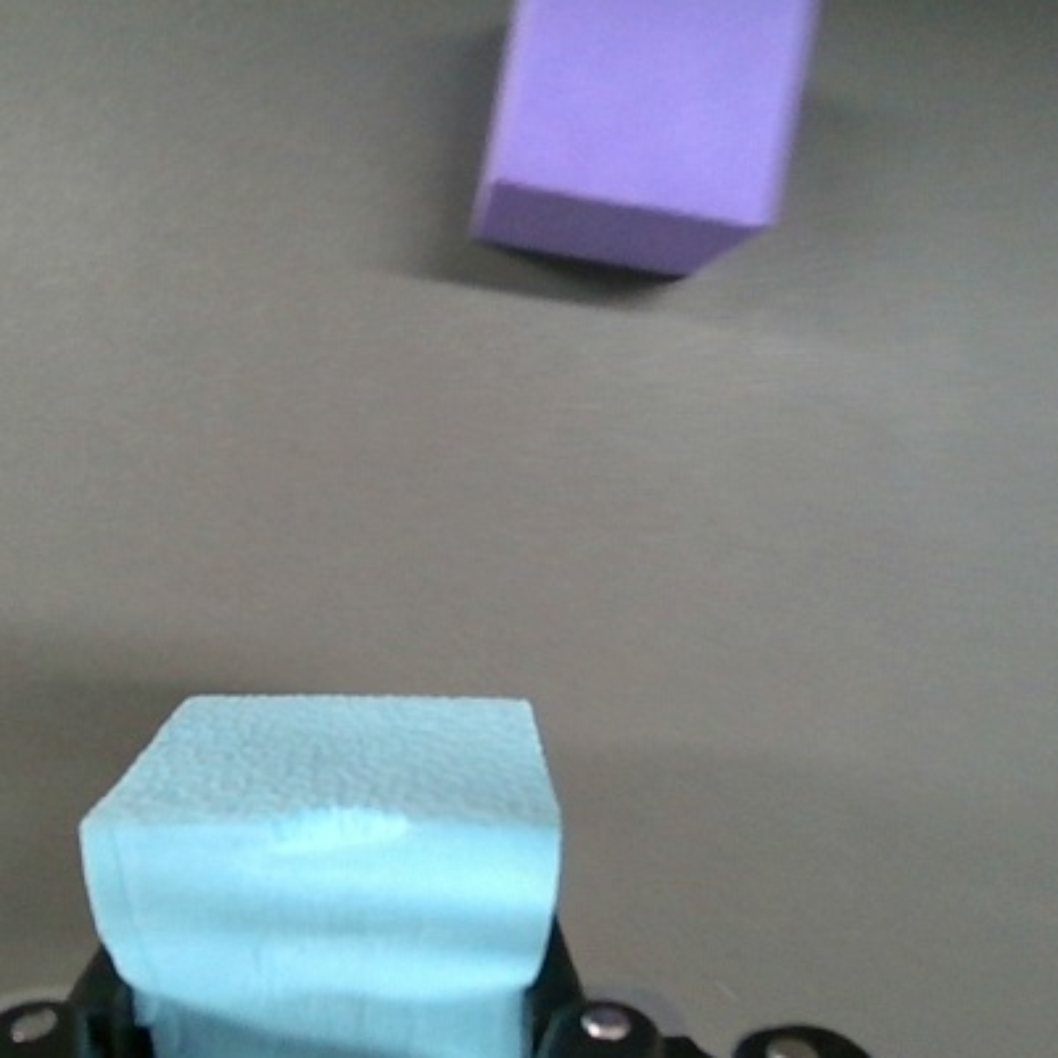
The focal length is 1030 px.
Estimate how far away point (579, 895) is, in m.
0.299
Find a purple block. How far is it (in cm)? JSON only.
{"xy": [653, 64], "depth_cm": 22.3}
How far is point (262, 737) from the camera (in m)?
0.162
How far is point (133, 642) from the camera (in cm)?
29.2
